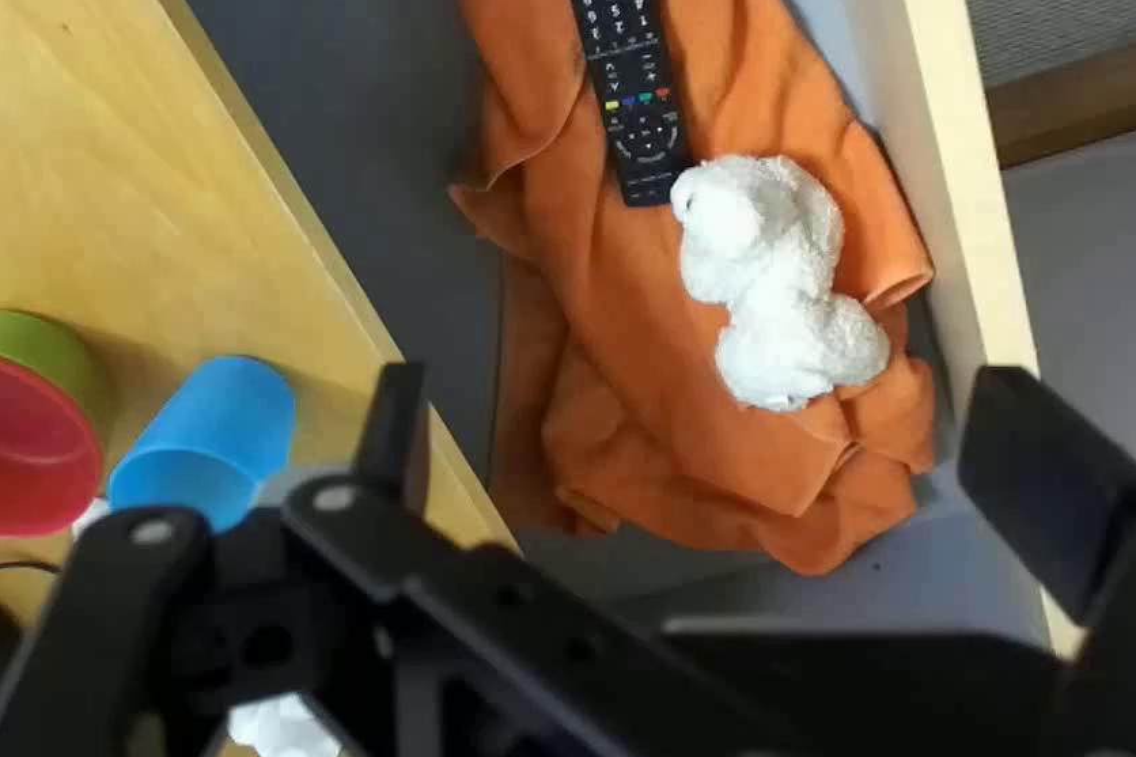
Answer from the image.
(1) Suppose the photo is turned upside down. Does the white tissue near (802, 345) end up nearer the bottom than the blue cup?
Solution: yes
(2) If you're looking at the blue cup in the image and want to look at the white tissue next, which way do you shift your gaze, right or left?
Solution: right
(3) If y coordinates were measured upward from the bottom edge of the photo, which of the blue cup or the white tissue would have the smaller y?
Solution: the blue cup
(4) In the camera's image, would moving the white tissue straight to the left head it toward the blue cup?
Solution: yes
